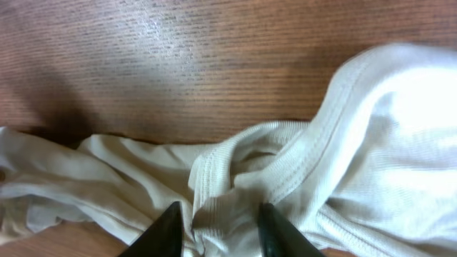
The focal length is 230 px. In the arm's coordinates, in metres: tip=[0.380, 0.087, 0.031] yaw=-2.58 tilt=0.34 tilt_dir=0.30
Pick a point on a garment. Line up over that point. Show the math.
Garment: at (353, 170)
Going straight down, the gripper lands at: (229, 205)
Error right in the image ≈ 0.048 m
Error up in the image ≈ 0.013 m
Image right, in the arm's axes = (cos(yaw), sin(yaw)) = (cos(-2.58), sin(-2.58)) = (-0.846, -0.533)
Image up, in the arm's axes = (-sin(yaw), cos(yaw)) = (0.533, -0.846)
Move = error right × image right + error up × image up = 0.048 × (-0.846, -0.533) + 0.013 × (0.533, -0.846) = (-0.034, -0.037) m
Target = tip + move = (0.380, 0.087) + (-0.034, -0.037) = (0.346, 0.050) m
Length of the move = √((-0.034)² + (-0.037)²) = 0.050 m
Lined up before the move (within 0.02 m)? 0.050 ≥ 0.02, so no
